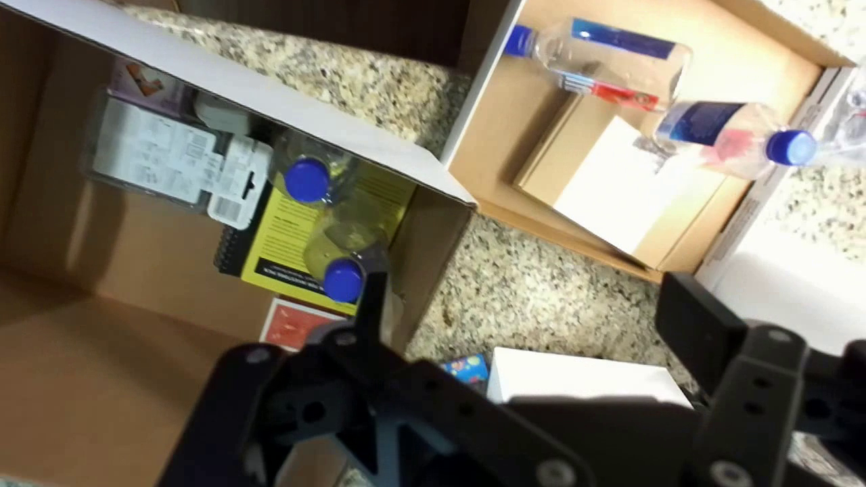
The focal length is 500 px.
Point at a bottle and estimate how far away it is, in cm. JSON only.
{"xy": [620, 65], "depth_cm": 52.4}
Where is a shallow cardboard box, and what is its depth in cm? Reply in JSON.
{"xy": [124, 315], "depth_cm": 55.7}
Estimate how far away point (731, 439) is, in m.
0.08
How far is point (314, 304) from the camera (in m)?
0.60
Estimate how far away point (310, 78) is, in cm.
52.9
